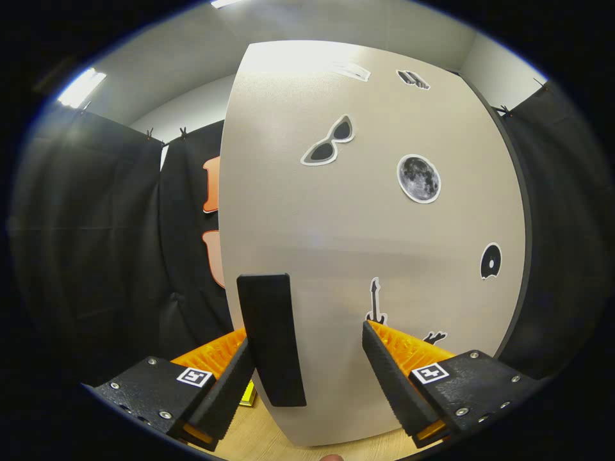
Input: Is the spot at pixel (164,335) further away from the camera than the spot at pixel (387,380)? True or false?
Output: True.
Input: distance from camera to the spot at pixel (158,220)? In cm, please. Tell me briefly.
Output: The depth is 83.6 centimetres.
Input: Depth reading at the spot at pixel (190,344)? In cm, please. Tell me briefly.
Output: It's about 76.1 centimetres away.
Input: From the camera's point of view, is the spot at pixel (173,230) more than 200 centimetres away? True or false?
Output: False.
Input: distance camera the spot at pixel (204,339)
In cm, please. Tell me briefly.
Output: That's 79.9 centimetres.
